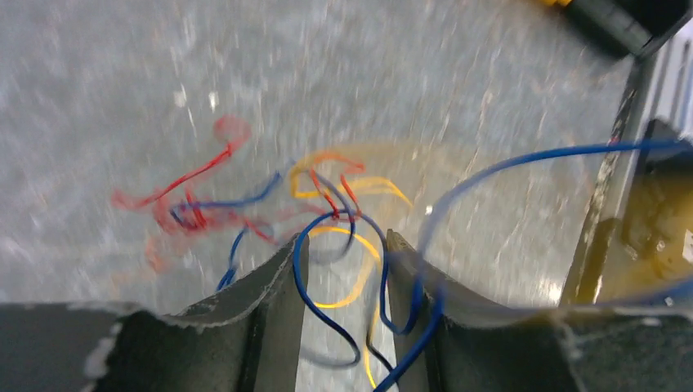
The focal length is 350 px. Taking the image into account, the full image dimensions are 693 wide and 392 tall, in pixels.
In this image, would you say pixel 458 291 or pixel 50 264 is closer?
pixel 458 291

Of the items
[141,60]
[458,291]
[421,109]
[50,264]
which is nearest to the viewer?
[458,291]

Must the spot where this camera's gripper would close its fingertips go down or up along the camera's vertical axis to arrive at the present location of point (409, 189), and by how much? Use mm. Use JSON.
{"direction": "up", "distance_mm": 26}

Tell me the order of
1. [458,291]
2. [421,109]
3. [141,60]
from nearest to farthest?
1. [458,291]
2. [141,60]
3. [421,109]

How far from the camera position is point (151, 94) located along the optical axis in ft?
0.890

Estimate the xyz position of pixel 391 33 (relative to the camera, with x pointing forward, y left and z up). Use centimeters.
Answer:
(36.5, -4.1, 16.9)

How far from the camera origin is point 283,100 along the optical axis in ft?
0.996

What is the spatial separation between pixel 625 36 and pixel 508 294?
36.9 centimetres

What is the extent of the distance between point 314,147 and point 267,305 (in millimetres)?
231

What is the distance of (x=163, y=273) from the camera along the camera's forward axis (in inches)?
9.27

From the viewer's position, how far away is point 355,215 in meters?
0.290

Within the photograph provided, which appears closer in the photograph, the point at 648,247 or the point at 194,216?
the point at 194,216

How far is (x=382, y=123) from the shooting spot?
1.071ft

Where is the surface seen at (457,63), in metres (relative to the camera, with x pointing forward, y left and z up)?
(0.380, -0.114, 0.144)

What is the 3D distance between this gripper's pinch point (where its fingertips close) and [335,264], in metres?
0.128

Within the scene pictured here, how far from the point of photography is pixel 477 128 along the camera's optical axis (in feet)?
1.179

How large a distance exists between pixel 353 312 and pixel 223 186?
0.448 ft

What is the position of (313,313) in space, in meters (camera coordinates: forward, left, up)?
(0.252, 0.028, -0.084)

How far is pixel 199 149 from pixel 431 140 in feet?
0.675

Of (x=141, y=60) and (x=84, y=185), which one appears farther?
(x=141, y=60)

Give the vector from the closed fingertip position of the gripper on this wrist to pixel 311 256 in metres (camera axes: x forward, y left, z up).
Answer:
(0.120, 0.028, -0.027)

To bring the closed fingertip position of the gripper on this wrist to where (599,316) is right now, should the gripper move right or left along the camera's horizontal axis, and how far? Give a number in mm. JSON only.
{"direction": "right", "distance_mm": 26}

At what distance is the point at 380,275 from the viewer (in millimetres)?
280

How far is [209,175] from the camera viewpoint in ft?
0.868

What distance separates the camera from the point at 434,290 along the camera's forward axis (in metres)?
0.086

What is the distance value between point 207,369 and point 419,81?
34.8 centimetres

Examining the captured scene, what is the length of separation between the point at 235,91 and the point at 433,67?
0.203 metres
